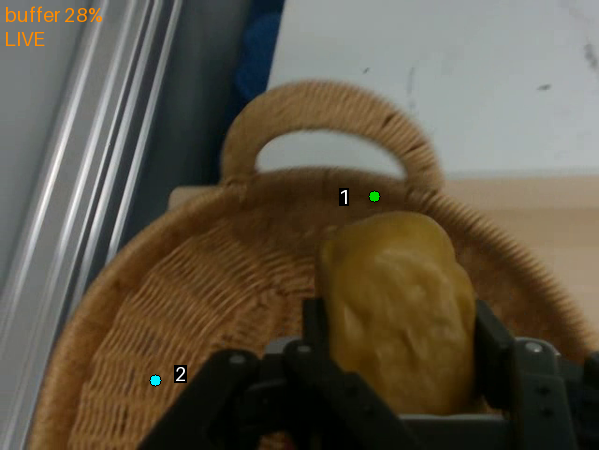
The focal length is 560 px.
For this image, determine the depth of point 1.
27.6 cm
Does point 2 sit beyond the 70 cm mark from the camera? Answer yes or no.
No
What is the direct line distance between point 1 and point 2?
15.4 cm
